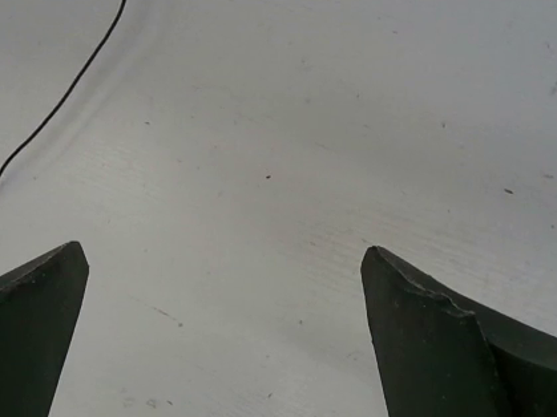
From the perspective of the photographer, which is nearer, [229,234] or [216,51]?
[229,234]

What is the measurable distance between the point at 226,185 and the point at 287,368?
0.379 feet

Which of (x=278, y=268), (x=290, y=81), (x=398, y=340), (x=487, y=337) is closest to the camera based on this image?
(x=487, y=337)

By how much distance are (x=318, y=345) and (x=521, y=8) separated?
0.752ft

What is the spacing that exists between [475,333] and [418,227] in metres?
0.211

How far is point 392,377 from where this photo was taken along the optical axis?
127mm

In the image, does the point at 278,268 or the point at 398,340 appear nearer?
the point at 398,340

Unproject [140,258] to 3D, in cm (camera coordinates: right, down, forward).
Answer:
(-8.8, 3.2, 32.7)

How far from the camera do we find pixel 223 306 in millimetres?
308

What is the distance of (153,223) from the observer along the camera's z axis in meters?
0.331

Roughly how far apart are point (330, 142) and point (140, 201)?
0.128m

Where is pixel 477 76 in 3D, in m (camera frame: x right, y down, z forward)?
(0.115, -0.077, 0.307)

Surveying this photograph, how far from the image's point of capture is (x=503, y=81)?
0.303 meters

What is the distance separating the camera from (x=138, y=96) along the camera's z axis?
1.167 ft

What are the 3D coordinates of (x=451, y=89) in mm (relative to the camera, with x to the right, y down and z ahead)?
(100, -70, 309)

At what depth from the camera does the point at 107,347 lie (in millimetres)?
317

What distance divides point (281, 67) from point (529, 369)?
291 millimetres

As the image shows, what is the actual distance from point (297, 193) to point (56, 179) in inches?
6.75

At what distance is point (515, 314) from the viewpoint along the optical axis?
0.274 m

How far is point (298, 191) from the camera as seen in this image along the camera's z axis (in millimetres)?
315

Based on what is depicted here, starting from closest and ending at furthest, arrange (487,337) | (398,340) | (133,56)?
(487,337), (398,340), (133,56)

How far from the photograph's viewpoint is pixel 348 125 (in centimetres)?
31.7

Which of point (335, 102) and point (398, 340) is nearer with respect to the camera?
point (398, 340)
